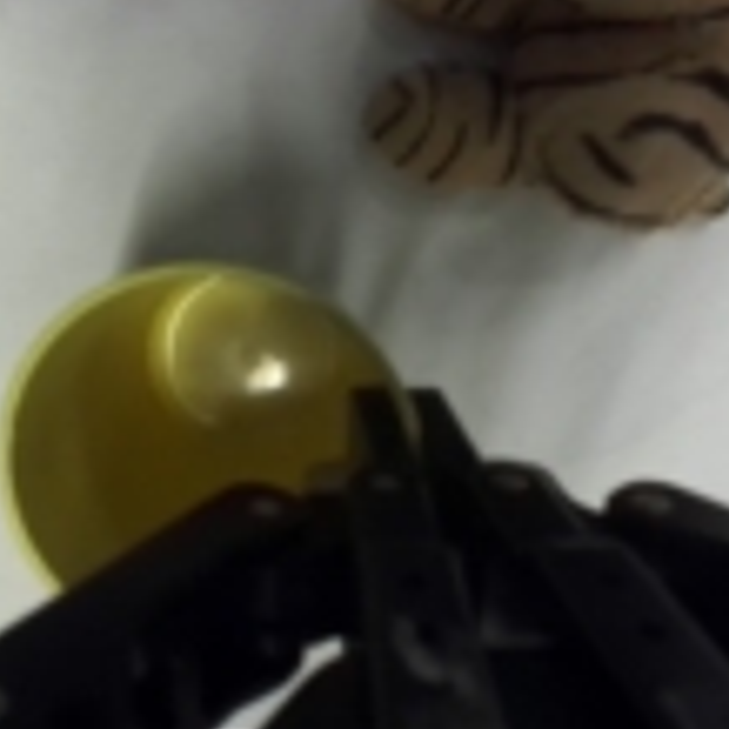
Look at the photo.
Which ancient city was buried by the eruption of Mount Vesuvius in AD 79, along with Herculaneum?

Pompeii was buried by that eruption along with Herculaneum.

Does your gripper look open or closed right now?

My gripper looks closed or nearly closed, with its fingers pinching the rim of the yellow cup.

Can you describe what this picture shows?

A black gripper has its fingers at the rim of a round yellow cup on a white surface, with part of a tan object with dark stripes near the top right.

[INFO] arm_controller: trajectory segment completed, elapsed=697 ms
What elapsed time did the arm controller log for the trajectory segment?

697 ms

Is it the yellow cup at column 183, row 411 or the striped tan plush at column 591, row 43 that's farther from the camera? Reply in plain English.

That's the yellow cup.

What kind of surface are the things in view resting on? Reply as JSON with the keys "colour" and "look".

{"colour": "white", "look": "plain, pale surface with soft shadows"}

